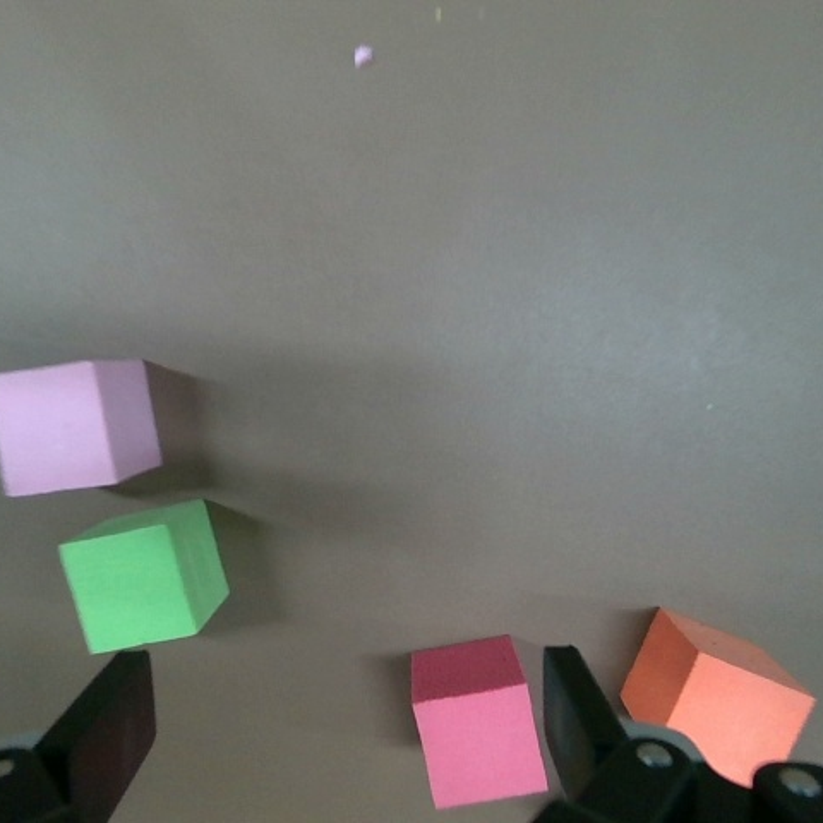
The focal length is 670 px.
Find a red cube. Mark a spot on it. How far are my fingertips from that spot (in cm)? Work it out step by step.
Where the fingertips would meet: at (349, 655), depth ≈ 16.4 cm
Red cube: at (475, 717), depth ≈ 33.6 cm
Forward = object depth − fingertip depth = 33.6 − 16.4 = 17.2 cm
Right of the fingertips ≈ 5.3 cm
Down from the fingertips ≈ 9.4 cm
Straight-line distance = √(forward² + right² + down²) = √(17.2² + 5.3² + 9.4²) = 20.3 cm
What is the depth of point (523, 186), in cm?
36.2
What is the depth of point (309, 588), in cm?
39.3
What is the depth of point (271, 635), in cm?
39.7
